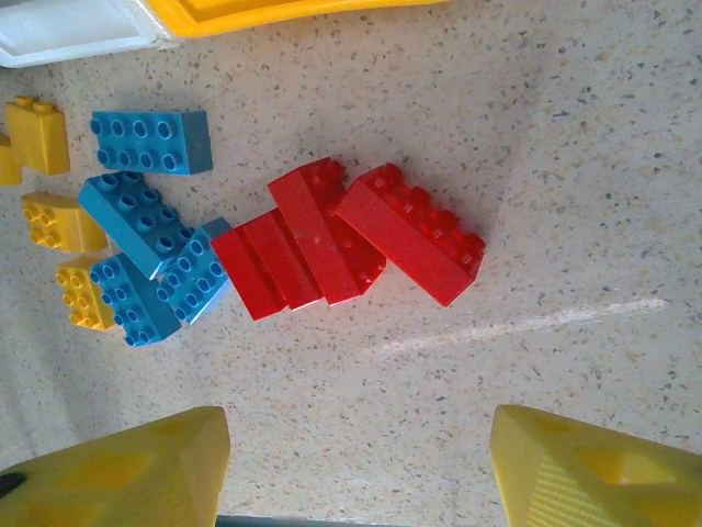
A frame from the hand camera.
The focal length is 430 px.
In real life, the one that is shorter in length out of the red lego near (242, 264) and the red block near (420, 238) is the red lego.
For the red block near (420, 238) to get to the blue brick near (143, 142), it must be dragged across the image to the left.
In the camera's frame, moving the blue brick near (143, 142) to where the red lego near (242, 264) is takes 2.2 inches to the right, 2.5 inches down and 0.4 inches back.
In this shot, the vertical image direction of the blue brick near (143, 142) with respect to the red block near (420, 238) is up.
